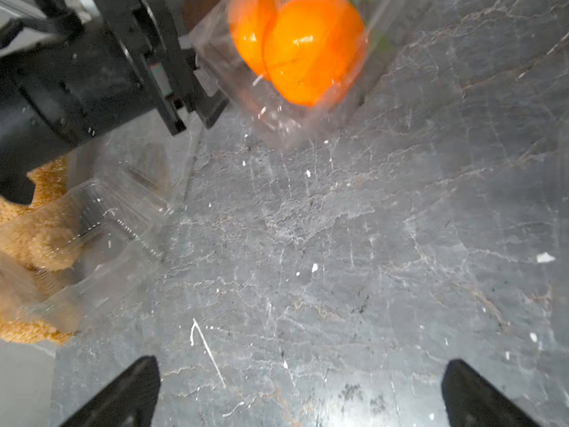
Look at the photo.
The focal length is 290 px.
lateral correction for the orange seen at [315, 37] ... Right: 0.2 inches
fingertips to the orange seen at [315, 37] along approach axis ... 4.6 inches
